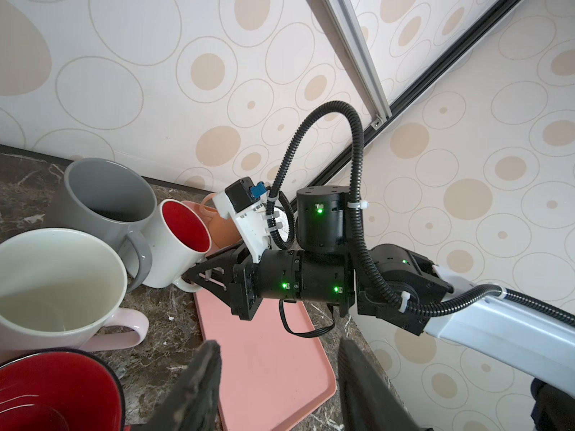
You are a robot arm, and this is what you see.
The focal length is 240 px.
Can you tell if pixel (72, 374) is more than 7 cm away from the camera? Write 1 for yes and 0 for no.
1
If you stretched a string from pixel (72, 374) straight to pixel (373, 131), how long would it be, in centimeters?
approximately 83.3 cm
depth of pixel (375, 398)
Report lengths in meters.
approximately 0.065 m
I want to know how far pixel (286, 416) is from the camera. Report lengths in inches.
approximately 13.8 in
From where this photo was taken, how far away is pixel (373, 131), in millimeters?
approximately 784 mm
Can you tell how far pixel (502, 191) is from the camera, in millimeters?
approximately 632 mm
